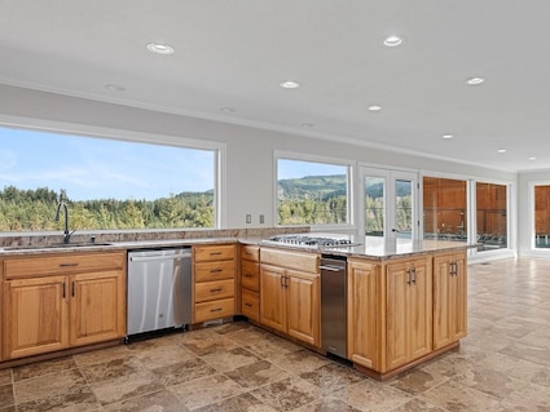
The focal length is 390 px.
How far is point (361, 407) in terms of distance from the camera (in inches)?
92.3

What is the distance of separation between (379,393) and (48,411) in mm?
2097

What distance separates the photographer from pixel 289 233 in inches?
215

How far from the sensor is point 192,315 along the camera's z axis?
414 cm

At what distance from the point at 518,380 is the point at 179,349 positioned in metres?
2.79

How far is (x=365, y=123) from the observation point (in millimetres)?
5168

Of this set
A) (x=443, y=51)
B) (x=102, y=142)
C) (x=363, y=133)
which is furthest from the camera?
(x=363, y=133)

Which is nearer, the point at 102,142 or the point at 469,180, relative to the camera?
the point at 102,142

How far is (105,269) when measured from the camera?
3.68m

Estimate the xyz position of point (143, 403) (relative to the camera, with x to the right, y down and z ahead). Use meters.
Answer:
(-0.84, 1.28, 2.57)

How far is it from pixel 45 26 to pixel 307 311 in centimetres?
278

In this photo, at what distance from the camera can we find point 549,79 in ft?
10.7

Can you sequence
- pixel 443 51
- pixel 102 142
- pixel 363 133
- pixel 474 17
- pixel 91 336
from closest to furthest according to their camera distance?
pixel 474 17 < pixel 443 51 < pixel 91 336 < pixel 102 142 < pixel 363 133

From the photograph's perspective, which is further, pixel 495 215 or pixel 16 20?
pixel 495 215

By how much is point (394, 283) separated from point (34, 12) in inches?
113

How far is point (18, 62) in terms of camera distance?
3445 millimetres

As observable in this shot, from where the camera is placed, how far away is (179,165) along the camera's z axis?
486cm

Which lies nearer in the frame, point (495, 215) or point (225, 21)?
point (225, 21)

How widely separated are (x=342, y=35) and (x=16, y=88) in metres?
3.02

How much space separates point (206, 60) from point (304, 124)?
7.38 ft

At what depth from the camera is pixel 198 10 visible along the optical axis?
247 centimetres

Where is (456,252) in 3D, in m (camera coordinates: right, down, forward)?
(1.57, 0.40, 3.22)

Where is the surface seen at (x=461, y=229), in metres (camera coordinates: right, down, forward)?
(4.32, 0.54, 8.63)
